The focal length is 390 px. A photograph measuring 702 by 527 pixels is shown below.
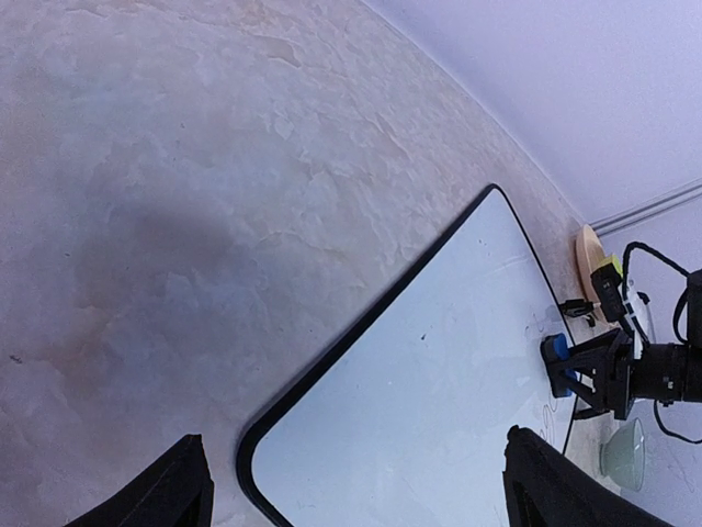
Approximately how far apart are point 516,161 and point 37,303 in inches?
23.02

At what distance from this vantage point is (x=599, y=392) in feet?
1.045

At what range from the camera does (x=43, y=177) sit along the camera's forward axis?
132 mm

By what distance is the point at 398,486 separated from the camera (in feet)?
0.689

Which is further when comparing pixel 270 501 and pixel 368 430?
pixel 368 430

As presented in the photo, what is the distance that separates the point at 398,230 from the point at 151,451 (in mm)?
218

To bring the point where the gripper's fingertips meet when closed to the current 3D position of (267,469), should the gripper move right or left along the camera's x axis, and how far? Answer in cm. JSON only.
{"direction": "left", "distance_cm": 4.2}

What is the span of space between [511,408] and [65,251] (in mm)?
351

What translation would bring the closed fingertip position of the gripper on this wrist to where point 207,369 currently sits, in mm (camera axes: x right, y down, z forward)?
(-66, -3, 68)

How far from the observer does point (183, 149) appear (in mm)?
186

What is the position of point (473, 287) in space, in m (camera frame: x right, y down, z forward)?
(0.106, 0.020, 0.328)

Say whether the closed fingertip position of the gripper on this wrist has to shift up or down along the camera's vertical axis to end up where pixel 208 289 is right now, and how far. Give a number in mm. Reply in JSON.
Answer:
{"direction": "up", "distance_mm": 39}

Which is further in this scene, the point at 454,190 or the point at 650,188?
the point at 650,188

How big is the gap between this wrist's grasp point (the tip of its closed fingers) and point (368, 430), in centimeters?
12.4

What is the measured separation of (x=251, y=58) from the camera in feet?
0.788

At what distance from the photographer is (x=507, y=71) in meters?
0.496

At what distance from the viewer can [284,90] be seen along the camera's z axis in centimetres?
25.1

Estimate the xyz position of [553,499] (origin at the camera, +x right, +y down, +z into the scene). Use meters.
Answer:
(0.044, 0.051, 0.066)

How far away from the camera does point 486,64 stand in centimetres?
49.0

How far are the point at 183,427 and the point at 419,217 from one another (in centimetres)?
23.2

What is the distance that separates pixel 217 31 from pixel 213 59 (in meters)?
0.032

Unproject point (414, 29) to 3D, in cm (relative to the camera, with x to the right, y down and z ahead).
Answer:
(8.3, -31.3, 44.8)

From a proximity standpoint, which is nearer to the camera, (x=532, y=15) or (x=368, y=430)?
(x=368, y=430)

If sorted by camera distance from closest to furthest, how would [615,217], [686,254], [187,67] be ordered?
[187,67], [686,254], [615,217]

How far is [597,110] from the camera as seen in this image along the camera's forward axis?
52.7 centimetres

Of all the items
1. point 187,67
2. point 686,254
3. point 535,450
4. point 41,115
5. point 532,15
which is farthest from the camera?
point 686,254
